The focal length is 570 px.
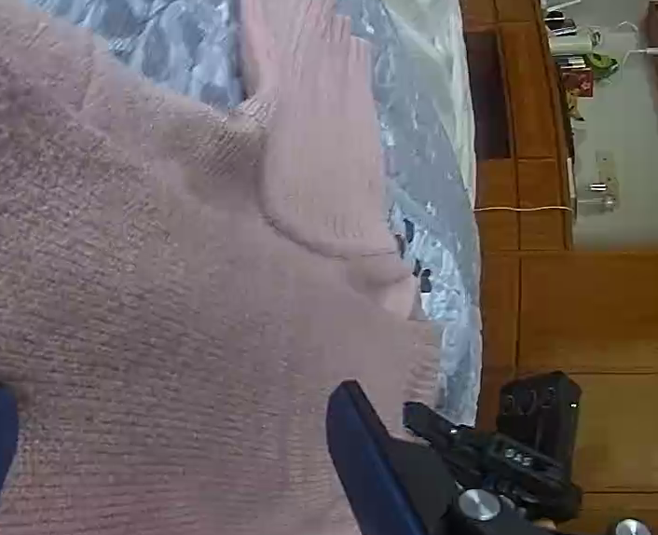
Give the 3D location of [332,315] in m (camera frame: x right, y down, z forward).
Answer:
(0.002, 0.025, 0.300)

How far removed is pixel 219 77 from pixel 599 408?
5.746 feet

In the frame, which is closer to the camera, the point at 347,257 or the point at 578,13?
the point at 347,257

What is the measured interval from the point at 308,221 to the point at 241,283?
0.096 meters

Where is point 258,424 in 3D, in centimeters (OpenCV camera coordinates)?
(-2.5, 6.0, 21.3)

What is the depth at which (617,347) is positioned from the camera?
5.445 ft

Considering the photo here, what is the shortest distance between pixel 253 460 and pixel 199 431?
44 millimetres

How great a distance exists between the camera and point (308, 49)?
30.1 cm

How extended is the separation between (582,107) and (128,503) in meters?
2.802

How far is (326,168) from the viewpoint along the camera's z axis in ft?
1.053

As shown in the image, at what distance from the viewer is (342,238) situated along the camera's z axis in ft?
1.087

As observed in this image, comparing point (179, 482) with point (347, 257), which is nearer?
point (179, 482)

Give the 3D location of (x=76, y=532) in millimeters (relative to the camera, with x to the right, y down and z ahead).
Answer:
(-54, 62, 112)

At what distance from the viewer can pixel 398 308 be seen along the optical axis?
0.421 meters

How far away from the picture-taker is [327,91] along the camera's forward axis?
32.7 centimetres

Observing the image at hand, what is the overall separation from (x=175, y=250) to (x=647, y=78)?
2873 mm

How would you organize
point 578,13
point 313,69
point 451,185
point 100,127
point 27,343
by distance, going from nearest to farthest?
point 27,343 → point 100,127 → point 313,69 → point 451,185 → point 578,13

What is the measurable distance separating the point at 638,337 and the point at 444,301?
1.422m

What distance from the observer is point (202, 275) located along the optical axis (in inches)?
7.11

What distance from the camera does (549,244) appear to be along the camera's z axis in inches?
71.55

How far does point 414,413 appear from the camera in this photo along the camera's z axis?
0.423 m

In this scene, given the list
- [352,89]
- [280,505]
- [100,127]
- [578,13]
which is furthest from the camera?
[578,13]

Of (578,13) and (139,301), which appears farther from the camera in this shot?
(578,13)
